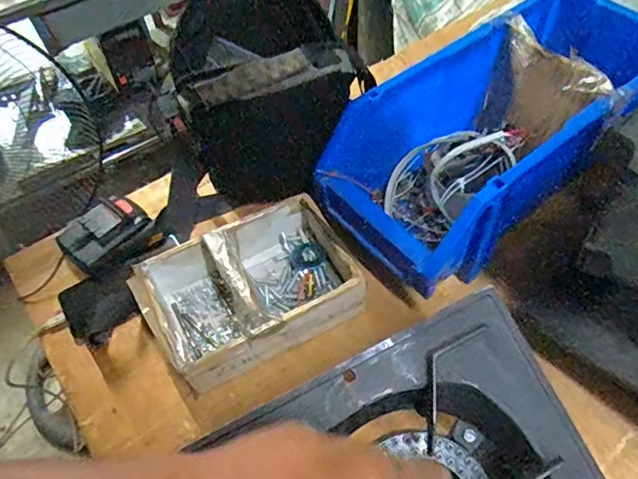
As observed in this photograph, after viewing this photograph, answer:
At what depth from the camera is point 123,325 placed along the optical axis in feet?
2.008

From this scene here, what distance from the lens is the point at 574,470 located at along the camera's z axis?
426 millimetres

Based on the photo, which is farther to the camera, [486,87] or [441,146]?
[486,87]

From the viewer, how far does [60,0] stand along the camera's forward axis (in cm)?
126.9

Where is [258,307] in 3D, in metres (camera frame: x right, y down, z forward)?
(-0.062, 0.070, 0.524)

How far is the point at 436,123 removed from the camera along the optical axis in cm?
70.2

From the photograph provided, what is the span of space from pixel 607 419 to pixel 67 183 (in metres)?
1.721

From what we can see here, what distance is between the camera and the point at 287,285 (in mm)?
630

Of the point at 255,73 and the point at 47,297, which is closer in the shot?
the point at 255,73

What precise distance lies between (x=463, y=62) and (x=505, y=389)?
1.345 ft

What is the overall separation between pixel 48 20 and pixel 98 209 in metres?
0.878

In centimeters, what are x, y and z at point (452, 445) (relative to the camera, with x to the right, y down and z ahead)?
(11.7, 18.1, 44.9)

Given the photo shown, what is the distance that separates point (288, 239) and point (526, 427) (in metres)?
0.357

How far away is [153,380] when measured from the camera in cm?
58.3

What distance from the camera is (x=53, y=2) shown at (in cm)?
125.6

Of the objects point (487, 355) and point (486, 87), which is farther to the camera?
point (486, 87)

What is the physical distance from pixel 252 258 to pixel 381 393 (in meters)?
0.300

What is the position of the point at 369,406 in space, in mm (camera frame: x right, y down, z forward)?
(42, 138, 424)

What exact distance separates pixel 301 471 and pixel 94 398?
0.395 m

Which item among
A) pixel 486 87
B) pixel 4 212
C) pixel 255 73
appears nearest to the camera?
pixel 255 73

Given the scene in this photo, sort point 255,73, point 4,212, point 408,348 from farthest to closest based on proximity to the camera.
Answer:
1. point 4,212
2. point 255,73
3. point 408,348

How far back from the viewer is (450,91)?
67.5 cm

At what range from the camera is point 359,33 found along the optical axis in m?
1.690
